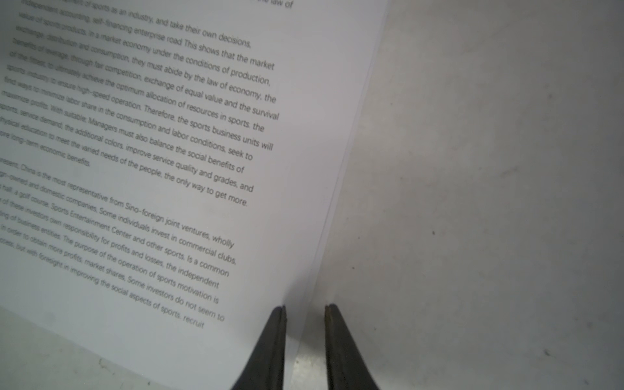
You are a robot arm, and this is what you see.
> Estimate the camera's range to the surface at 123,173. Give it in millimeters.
It's 107 mm away.
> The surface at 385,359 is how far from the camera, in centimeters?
It's 9.5 cm away.
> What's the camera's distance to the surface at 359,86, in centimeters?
9.4 cm or so.
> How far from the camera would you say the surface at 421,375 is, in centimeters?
9.4 cm, roughly.
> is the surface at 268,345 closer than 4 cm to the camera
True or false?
false
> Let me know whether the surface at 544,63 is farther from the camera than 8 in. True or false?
false
